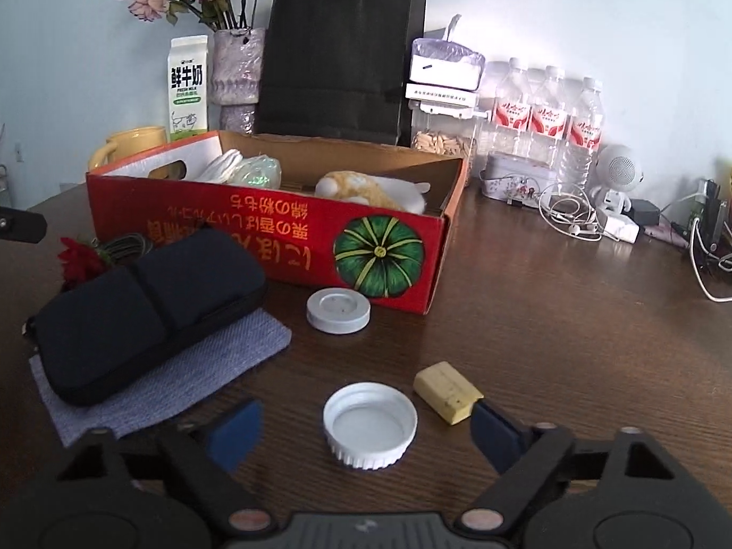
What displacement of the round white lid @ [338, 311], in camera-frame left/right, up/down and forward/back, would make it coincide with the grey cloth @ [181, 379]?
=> Left by 7.9 cm; down by 3.5 cm; back by 6.2 cm
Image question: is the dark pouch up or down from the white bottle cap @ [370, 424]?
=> Up
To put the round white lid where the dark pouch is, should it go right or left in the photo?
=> Left
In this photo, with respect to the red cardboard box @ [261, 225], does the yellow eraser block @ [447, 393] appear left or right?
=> Right
